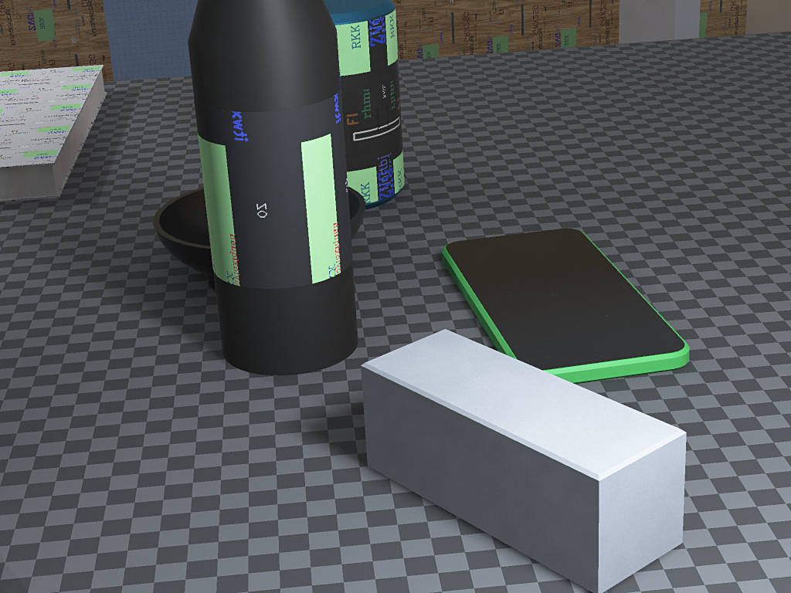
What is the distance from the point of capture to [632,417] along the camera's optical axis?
0.45 metres

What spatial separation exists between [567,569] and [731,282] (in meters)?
0.25

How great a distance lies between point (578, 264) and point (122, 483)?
0.25 m

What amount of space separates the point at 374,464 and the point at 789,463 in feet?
0.49

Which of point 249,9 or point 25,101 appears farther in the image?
point 25,101

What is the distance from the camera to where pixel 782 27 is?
4231 millimetres

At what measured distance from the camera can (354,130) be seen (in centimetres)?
74.4

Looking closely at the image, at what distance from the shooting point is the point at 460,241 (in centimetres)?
69.5

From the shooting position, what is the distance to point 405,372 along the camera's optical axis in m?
0.48

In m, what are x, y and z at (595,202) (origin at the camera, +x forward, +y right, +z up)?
(0.760, 0.110, 0.051)

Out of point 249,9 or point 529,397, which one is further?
point 249,9

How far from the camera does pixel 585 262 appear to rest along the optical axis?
0.66 m

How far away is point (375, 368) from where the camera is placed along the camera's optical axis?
1.605 feet

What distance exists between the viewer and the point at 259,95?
1.760ft

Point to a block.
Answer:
(527, 457)

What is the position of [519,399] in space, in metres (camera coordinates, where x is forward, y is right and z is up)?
(0.462, 0.041, -0.034)

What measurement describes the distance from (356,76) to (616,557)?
37.2 centimetres

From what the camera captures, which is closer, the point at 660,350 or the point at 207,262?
the point at 660,350
